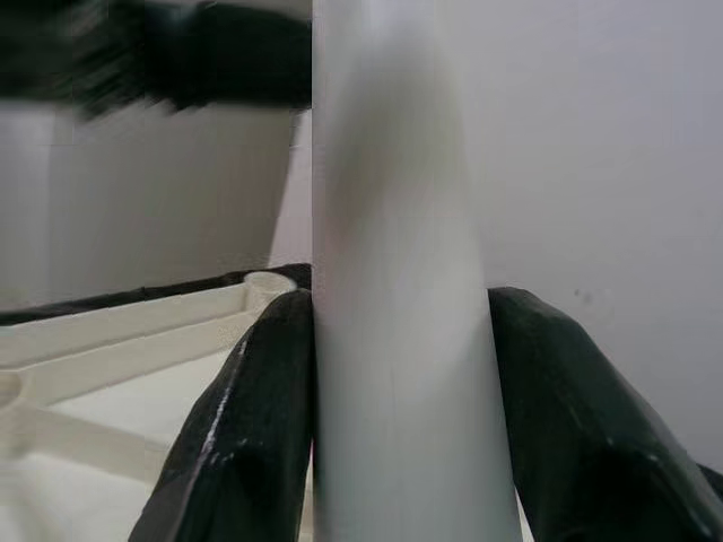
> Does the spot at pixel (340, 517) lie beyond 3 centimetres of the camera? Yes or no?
Yes
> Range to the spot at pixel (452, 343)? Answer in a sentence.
The distance from the camera to the spot at pixel (452, 343) is 7.7 centimetres.
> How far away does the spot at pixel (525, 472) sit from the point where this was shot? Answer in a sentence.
The distance between the camera and the spot at pixel (525, 472) comes out to 7.2 centimetres.
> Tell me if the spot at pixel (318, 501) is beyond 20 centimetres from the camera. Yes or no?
No
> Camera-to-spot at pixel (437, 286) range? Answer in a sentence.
Measured from the camera, the spot at pixel (437, 286) is 7.8 centimetres away.
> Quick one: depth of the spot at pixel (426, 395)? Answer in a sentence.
The camera sees the spot at pixel (426, 395) at a depth of 7.3 centimetres.
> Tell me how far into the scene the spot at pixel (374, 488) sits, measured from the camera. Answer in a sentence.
By my estimate, the spot at pixel (374, 488) is 7.0 centimetres from the camera.
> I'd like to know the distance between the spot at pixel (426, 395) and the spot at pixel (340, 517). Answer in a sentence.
The actual distance between the spot at pixel (426, 395) and the spot at pixel (340, 517) is close to 2.3 centimetres.
